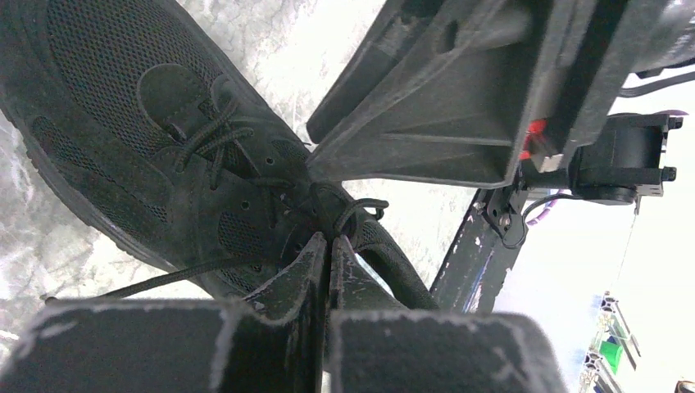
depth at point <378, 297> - 3.3 inches
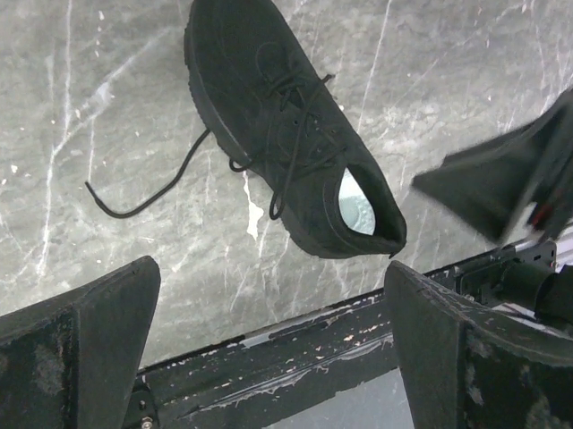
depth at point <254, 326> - 16.8 inches
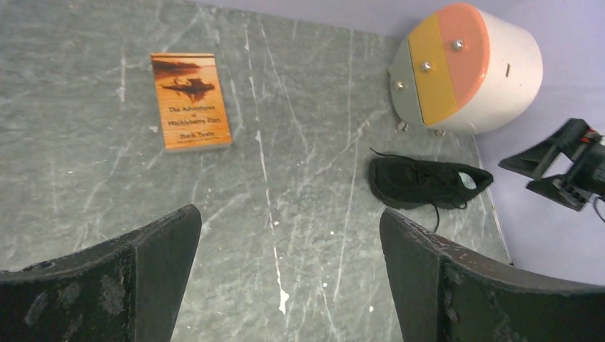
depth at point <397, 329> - 23.2 inches
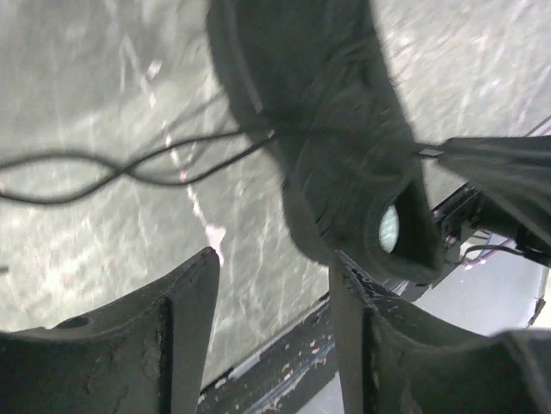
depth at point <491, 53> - 16.9 inches
